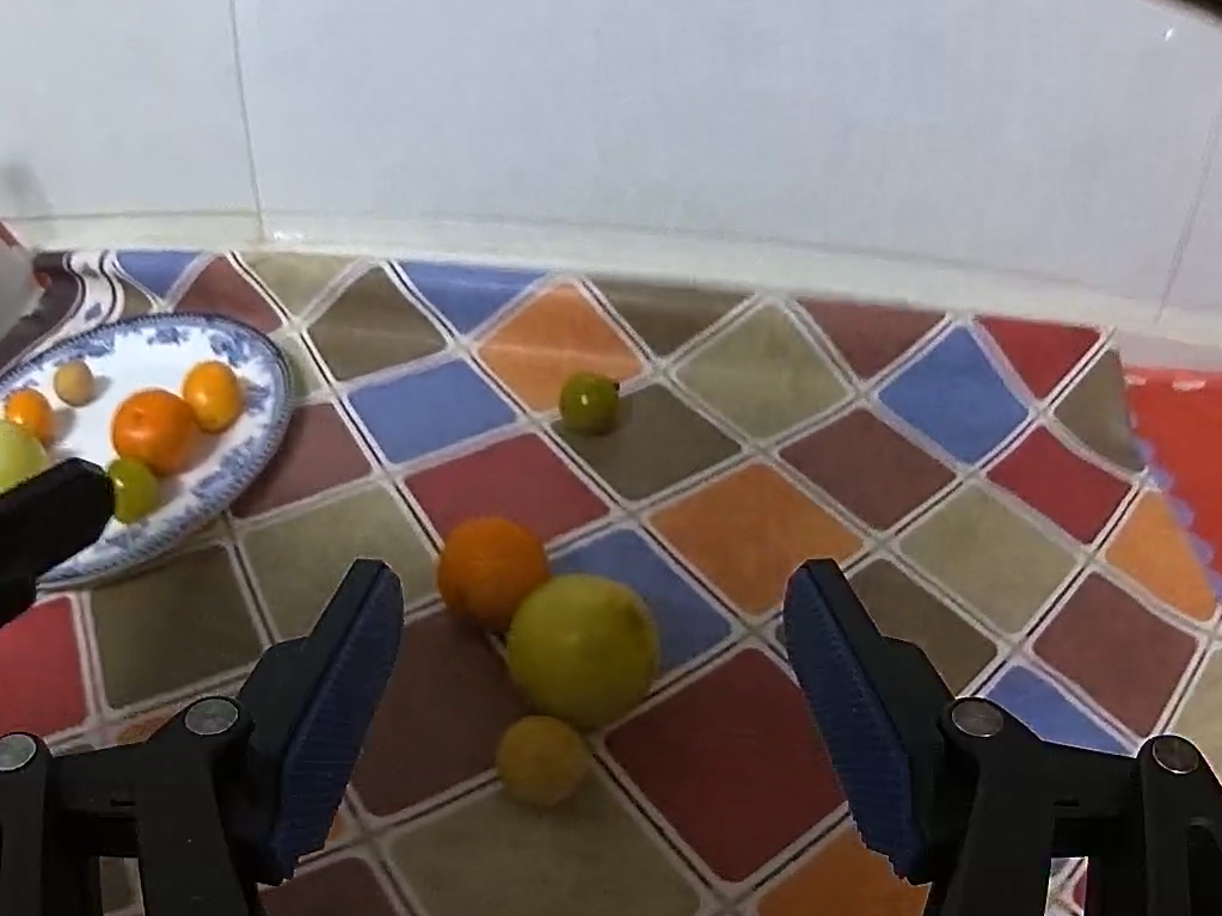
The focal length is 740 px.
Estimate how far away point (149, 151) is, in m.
0.404
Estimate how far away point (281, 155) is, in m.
0.399
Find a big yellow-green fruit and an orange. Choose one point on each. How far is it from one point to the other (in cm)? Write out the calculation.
Big yellow-green fruit: pixel (585, 652), depth ≈ 20.5 cm
Orange: pixel (493, 560), depth ≈ 24.0 cm
Offset in the image plane ≈ 3.6 cm
Depth offset = 24.0 - 20.5 = 3.5 cm
Straight-line distance = sqrt(offset in the image plane^2 + depth offset^2) = sqrt(3.6^2 + 3.5^2) = 5.0 cm
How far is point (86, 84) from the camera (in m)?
0.378
